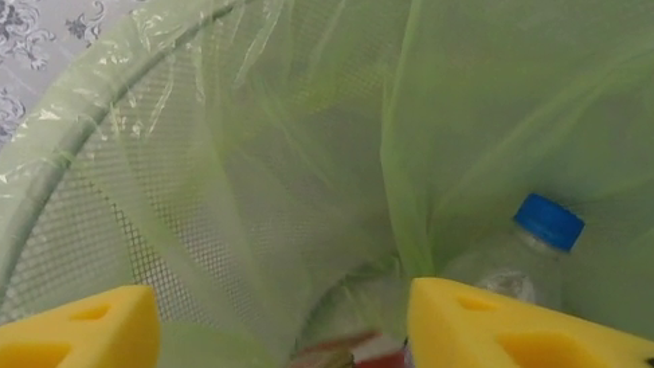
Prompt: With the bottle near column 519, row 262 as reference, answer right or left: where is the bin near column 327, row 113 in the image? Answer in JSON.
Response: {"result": "left"}

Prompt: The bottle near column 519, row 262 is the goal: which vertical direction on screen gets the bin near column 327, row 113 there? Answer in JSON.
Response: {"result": "down"}

